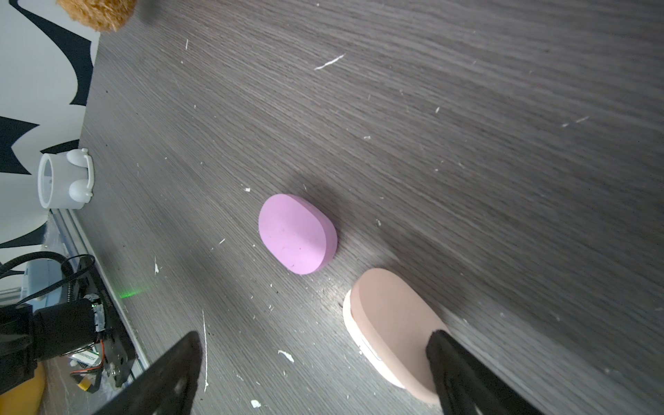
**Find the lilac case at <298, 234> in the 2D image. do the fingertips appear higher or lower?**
lower

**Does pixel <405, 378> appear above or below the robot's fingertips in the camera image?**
below

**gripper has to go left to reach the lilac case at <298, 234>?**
yes

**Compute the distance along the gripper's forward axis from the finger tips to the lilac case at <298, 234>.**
6.7 centimeters

